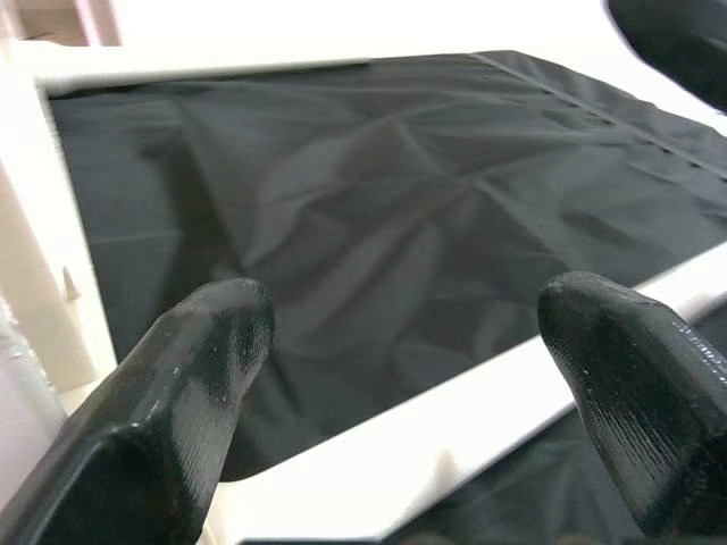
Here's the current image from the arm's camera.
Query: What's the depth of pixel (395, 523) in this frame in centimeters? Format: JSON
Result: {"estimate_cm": 17}
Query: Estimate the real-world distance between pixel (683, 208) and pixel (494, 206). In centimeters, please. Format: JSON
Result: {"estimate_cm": 17}
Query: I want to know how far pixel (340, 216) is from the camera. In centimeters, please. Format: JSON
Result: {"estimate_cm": 33}
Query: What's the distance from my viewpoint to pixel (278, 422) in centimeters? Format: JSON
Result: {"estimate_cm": 20}
